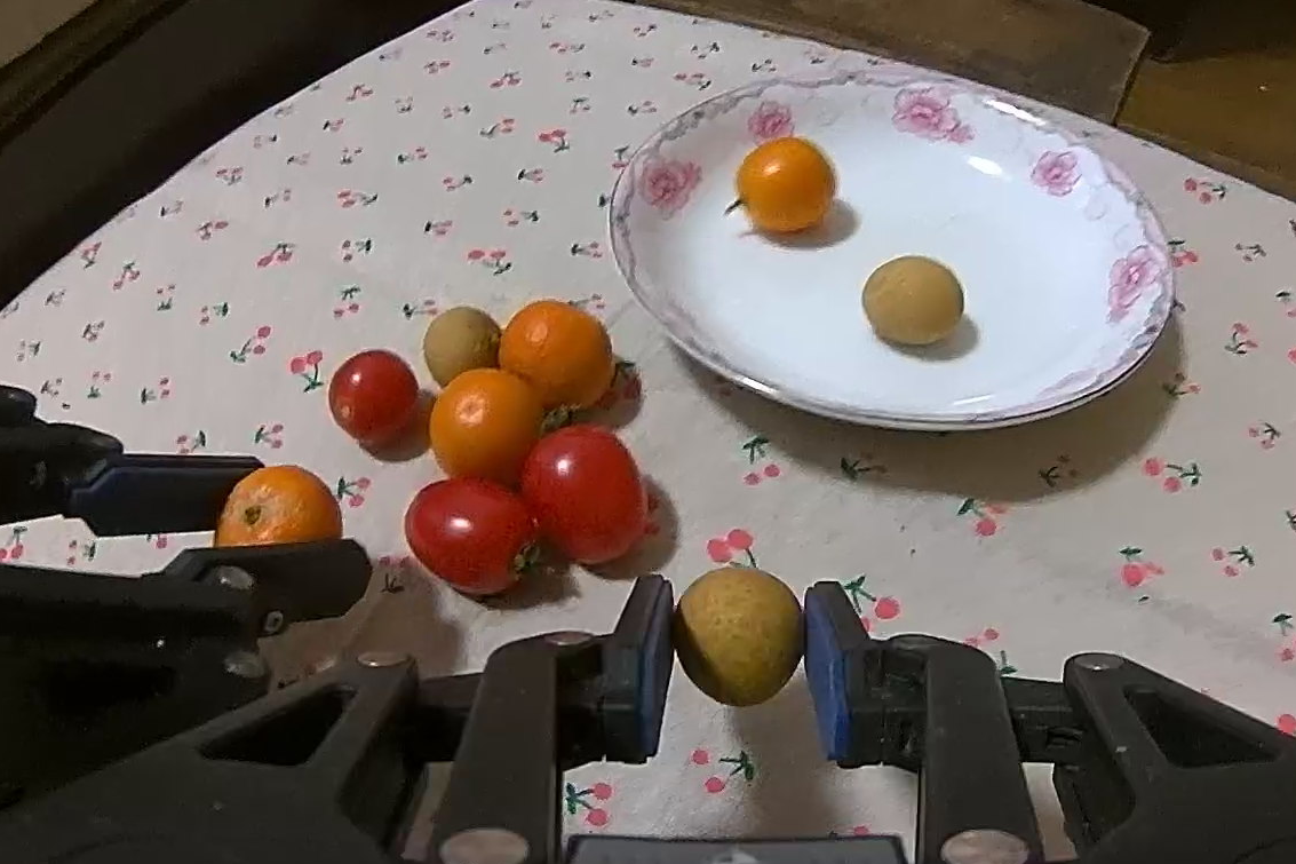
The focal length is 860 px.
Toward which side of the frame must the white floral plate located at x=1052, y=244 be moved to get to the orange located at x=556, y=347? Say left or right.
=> left
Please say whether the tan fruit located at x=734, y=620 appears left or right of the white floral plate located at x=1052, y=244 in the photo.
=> left
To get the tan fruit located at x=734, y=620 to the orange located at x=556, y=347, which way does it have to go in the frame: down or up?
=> up
